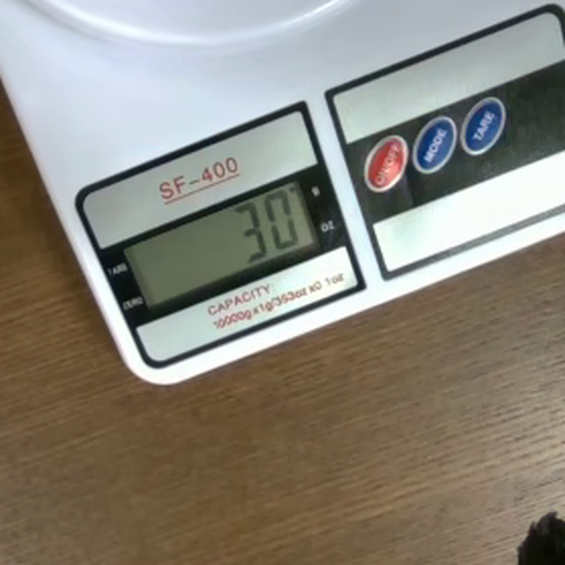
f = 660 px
- the white scale observed depth: 17.9 centimeters
- grip width for the display: 1.8 centimeters
- length estimate for the display: 5.2 centimeters
